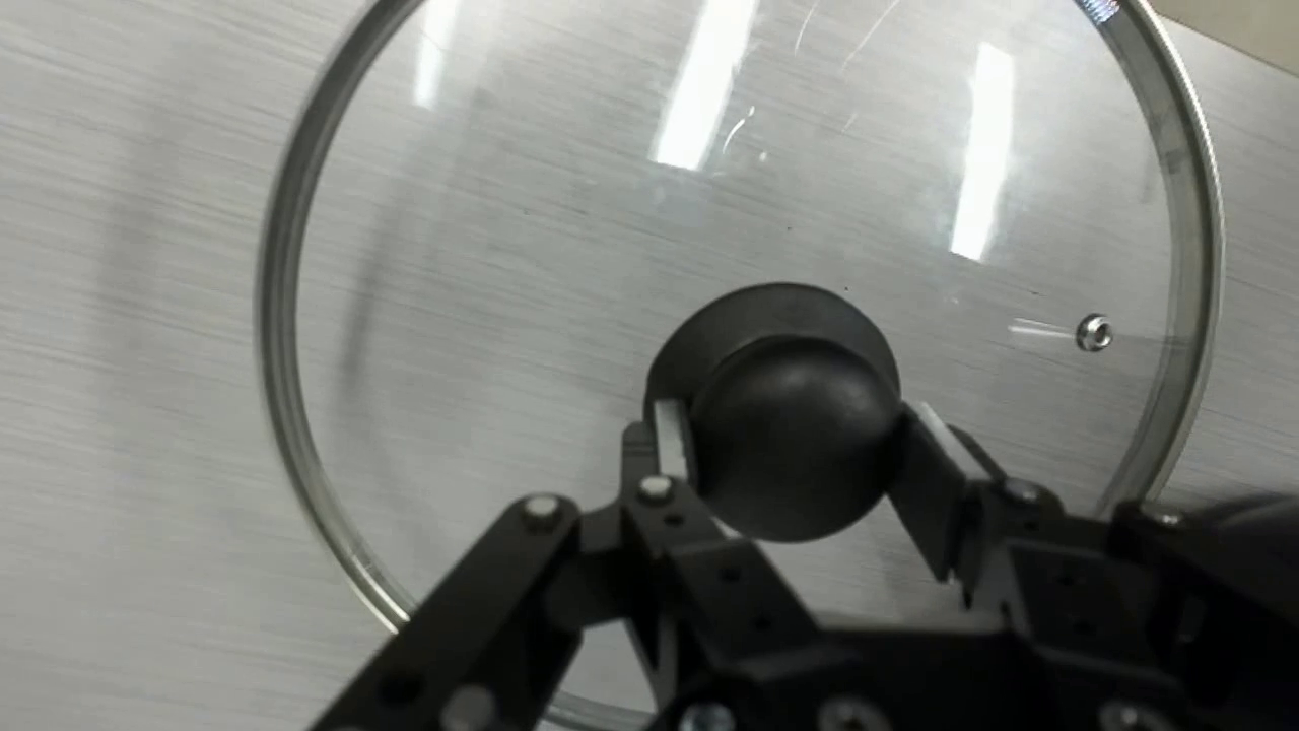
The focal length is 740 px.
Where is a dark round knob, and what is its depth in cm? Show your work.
Position in the image: (796, 409)
Opposite edges: (792, 541), (798, 338)
Size in the image = √((798 − 792)² + (541 − 338)²) = 203 px
Actual size ≈ 4.3 cm
Distance from the camera = focal length × actual size ÷ size in the image = 740 × 4.3 ÷ 203 = 15.7 cm
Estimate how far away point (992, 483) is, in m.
0.130
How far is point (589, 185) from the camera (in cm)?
26.5
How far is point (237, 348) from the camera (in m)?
0.261
